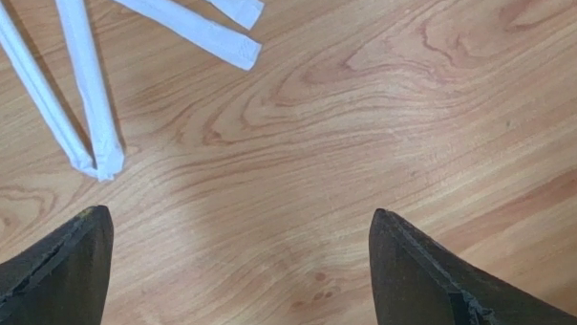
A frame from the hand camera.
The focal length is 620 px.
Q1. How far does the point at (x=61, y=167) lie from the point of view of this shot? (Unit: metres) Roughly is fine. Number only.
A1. 0.29

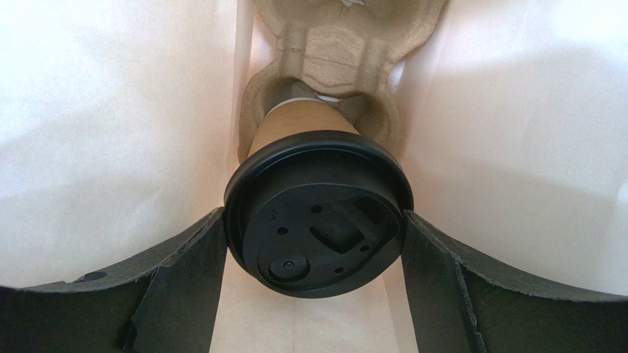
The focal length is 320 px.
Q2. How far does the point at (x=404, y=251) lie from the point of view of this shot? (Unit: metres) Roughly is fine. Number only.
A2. 0.14

